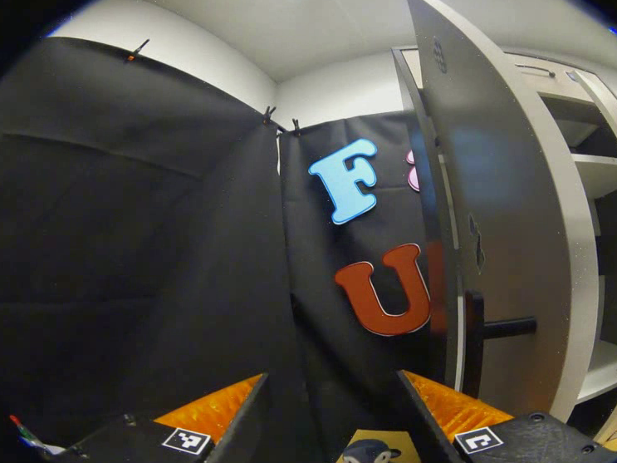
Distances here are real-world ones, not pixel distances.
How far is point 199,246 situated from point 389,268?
68.5cm

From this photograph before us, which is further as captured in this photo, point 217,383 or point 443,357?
point 217,383

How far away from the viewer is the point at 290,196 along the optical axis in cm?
113.3

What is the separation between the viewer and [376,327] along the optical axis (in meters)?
0.98

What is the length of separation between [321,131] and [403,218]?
586 mm

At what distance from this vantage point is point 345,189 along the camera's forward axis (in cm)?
109.0

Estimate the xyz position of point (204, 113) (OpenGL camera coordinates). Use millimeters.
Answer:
(-351, 448, -762)

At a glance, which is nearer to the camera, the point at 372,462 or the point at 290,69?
the point at 372,462

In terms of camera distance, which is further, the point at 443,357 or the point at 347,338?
the point at 347,338

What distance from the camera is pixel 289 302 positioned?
1.03 metres

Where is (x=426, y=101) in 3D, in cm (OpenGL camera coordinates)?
(19.7, 27.0, -39.2)

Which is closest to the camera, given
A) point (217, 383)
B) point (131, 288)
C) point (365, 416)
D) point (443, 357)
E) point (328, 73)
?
point (443, 357)

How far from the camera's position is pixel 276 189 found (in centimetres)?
109.0

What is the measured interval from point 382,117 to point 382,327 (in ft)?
3.38

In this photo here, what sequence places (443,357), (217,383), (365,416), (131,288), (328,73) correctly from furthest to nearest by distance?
1. (328,73)
2. (365,416)
3. (217,383)
4. (131,288)
5. (443,357)

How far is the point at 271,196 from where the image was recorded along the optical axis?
3.423ft

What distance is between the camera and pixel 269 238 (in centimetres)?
99.9

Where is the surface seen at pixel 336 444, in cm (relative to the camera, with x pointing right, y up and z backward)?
(9.8, -118.3, -92.1)

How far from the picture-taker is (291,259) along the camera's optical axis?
1.09 metres

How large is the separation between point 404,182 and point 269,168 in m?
0.55

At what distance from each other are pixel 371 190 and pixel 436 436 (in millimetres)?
1053

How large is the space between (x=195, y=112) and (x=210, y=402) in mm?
884

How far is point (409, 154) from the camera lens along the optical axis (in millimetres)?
1015
